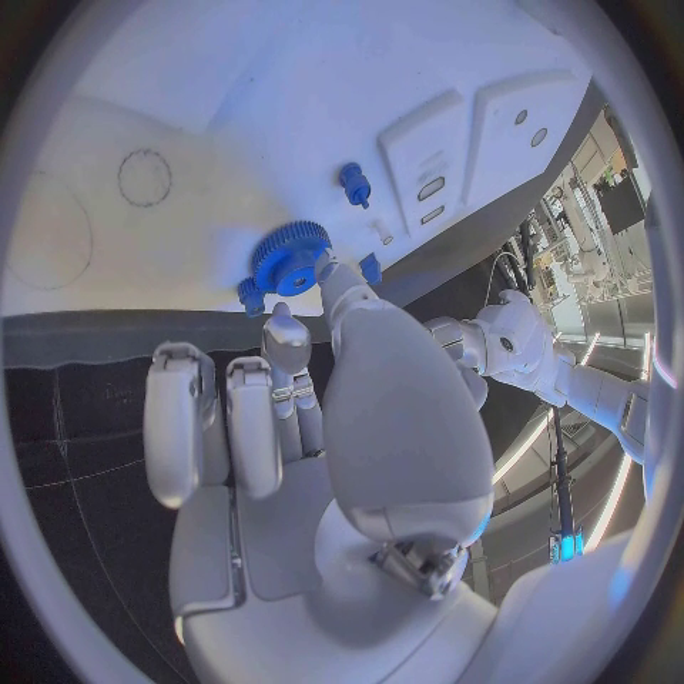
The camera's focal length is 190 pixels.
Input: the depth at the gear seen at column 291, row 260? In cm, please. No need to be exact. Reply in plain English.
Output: The distance between the camera and the gear seen at column 291, row 260 comes out to 12 cm.
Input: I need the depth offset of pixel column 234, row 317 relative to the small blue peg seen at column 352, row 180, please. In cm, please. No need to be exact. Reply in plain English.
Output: The depth of pixel column 234, row 317 minus the depth of the small blue peg seen at column 352, row 180 comes out to 11 cm.
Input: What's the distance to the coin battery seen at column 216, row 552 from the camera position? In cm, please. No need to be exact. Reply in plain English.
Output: No coin battery in view, so I can't say.
